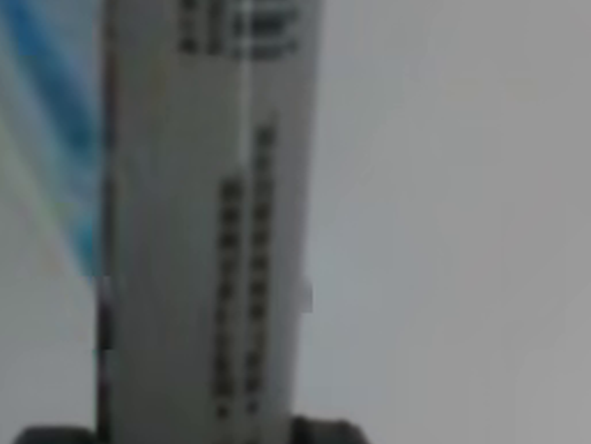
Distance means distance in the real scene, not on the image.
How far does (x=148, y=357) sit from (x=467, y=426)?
269 mm

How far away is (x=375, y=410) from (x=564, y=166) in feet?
0.259

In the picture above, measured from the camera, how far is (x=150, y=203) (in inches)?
4.07

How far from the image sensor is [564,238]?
0.368 meters

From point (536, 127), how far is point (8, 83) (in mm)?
135

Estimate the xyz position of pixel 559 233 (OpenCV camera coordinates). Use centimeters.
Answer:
(6.7, 0.3, 36.7)

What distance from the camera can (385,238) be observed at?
36.2 cm

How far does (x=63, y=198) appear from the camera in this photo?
0.347 metres

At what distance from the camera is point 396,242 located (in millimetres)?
362

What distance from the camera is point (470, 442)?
36.6cm

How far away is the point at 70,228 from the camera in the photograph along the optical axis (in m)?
0.349

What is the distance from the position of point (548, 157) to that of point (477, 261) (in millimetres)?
32

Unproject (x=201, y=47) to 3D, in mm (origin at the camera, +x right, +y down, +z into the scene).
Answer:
(-7, -13, 100)

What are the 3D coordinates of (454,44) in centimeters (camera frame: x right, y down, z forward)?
(4.0, -4.5, 36.2)

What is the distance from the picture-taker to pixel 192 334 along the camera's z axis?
10.5 centimetres

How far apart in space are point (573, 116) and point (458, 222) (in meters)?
0.040

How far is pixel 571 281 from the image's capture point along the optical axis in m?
0.368
